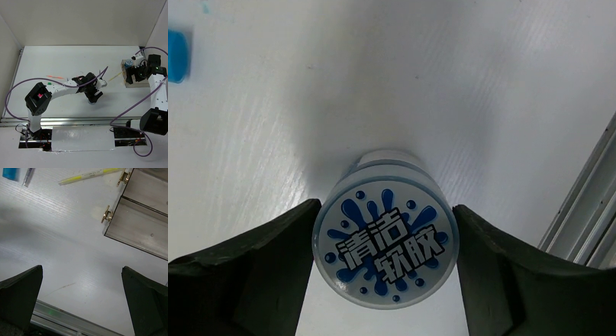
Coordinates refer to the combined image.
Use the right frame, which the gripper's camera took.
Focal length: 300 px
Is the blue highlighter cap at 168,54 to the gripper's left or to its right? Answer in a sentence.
Compared with the jaws, the blue highlighter cap at 168,54 is off to the left.
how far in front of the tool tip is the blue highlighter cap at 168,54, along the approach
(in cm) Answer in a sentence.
Measured along the approach axis, the fingertips are short of the blue highlighter cap at 168,54 by 5.8 centimetres.
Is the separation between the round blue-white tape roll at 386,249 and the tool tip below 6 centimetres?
Yes
